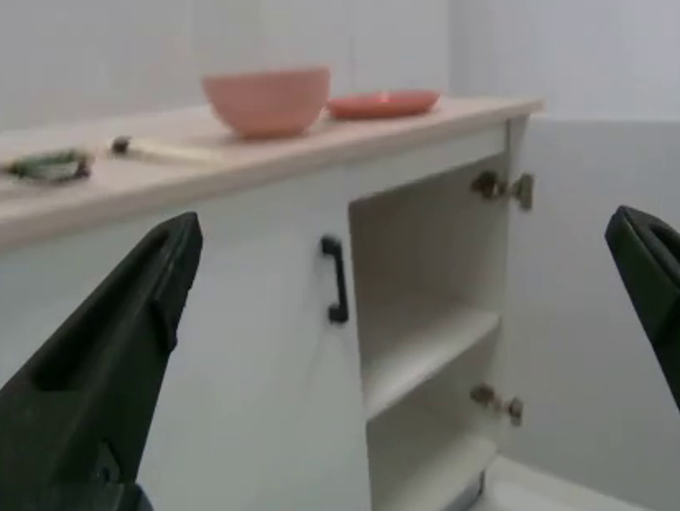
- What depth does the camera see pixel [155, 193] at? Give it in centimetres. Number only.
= 44.5
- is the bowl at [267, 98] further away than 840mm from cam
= no
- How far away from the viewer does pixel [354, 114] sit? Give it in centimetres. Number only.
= 73.0
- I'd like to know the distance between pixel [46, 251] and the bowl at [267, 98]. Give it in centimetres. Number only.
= 27.4
